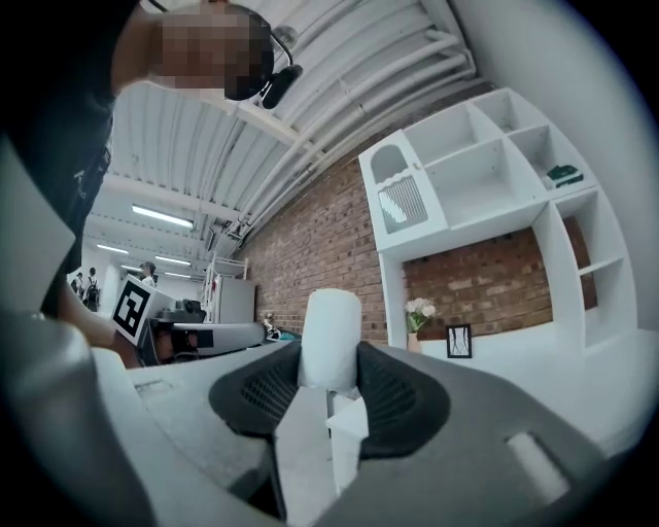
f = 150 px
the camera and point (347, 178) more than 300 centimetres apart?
No.
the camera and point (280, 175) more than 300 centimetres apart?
No.
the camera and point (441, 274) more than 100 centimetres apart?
No.
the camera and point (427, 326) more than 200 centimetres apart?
No.
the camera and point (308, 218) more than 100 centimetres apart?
Yes.
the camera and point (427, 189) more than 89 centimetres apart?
No.
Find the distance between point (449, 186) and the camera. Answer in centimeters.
68.4
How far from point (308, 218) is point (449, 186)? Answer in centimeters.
143.7
